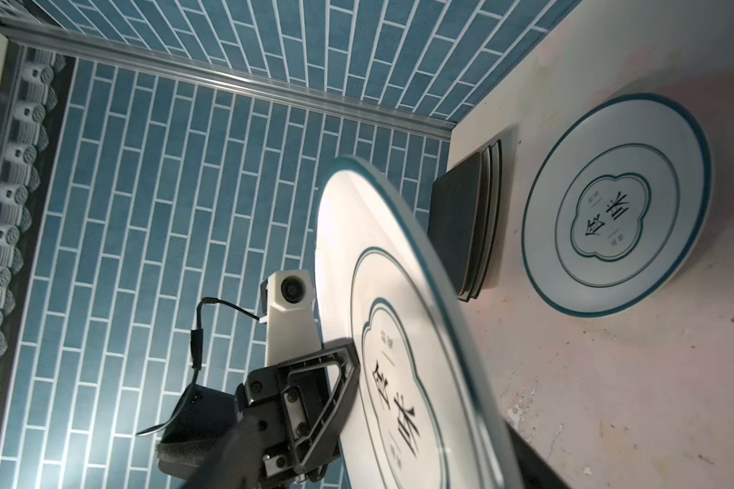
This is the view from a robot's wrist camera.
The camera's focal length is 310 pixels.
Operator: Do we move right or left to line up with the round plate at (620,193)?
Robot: My answer: right.
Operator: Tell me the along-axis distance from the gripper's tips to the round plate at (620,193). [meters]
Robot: 0.204 m along the approach axis.
